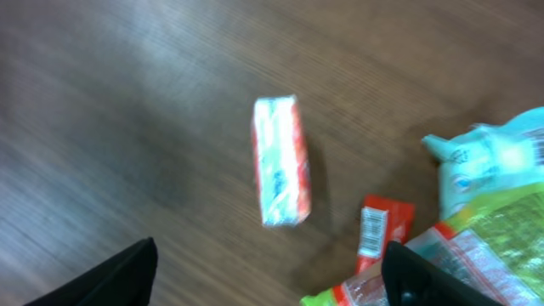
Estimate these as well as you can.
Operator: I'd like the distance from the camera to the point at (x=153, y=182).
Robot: Estimated at 213mm.
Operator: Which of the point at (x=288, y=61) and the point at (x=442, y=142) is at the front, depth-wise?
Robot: Should be the point at (x=442, y=142).
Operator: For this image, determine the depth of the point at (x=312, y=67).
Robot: It's 218mm away.
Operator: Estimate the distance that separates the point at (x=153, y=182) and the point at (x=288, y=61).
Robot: My estimate is 142mm.
